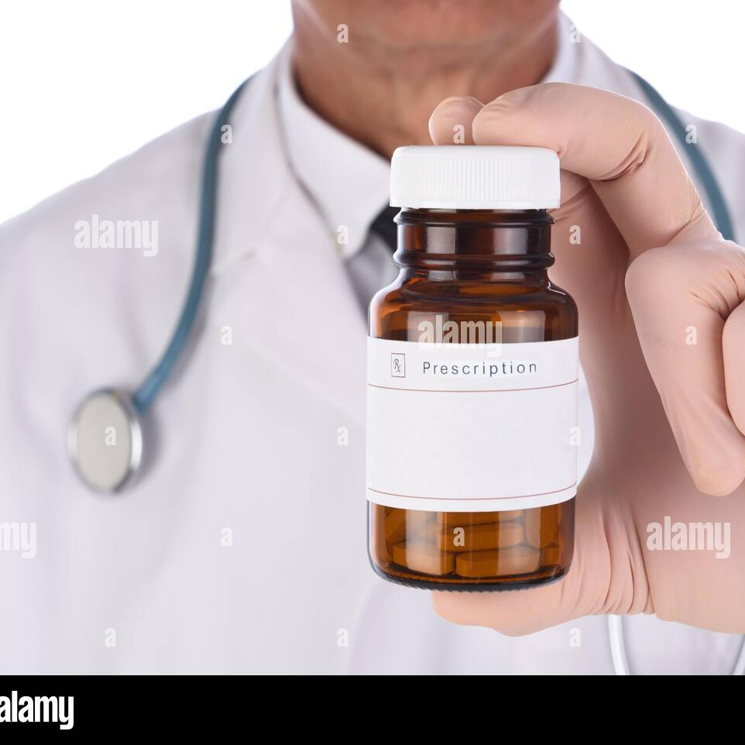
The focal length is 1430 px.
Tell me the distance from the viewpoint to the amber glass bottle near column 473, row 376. Approximately 29 centimetres
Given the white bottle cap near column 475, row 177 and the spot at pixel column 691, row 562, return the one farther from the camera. The spot at pixel column 691, row 562
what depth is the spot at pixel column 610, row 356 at Approximately 34 centimetres
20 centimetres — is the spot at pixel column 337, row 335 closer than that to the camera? No
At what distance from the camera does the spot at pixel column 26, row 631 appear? Approximately 44 centimetres
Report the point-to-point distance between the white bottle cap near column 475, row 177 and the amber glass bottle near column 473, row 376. Approximately 4 centimetres
